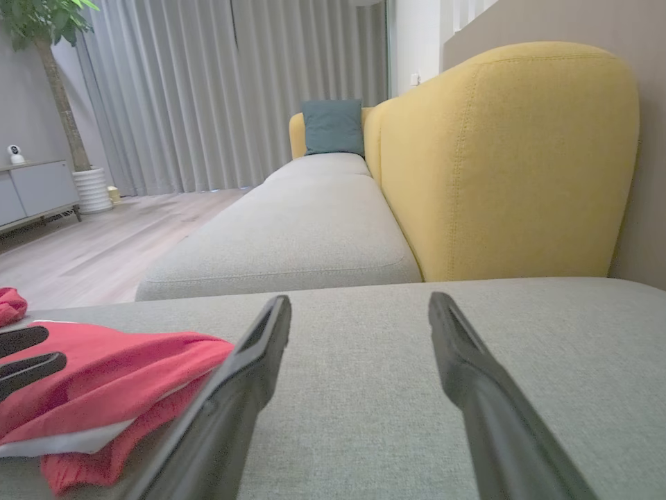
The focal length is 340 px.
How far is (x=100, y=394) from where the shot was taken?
0.203 meters

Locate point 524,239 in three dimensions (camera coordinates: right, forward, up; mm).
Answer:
(307, 532, 17)

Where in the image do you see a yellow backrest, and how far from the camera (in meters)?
[506,160], 0.497 meters

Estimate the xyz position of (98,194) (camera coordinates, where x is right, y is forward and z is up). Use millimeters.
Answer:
(-2071, 3166, 484)

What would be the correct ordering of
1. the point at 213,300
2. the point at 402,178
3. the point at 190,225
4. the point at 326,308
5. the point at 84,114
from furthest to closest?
the point at 84,114, the point at 190,225, the point at 402,178, the point at 213,300, the point at 326,308

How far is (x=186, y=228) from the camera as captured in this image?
239.2cm

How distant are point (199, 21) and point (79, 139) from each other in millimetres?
1530

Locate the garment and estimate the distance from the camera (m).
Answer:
(118,360), 0.220 m

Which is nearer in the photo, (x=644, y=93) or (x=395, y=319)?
(x=395, y=319)

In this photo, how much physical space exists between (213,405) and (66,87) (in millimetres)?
4235

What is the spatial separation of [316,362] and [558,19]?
887mm

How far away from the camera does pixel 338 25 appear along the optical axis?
10.995 ft

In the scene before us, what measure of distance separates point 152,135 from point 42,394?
407.0cm

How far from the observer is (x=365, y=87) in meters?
3.504

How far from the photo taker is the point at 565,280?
0.445m

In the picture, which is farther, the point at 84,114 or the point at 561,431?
the point at 84,114

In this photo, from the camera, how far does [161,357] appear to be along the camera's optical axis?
225mm

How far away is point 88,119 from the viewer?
3498mm

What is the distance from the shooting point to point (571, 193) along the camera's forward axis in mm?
504
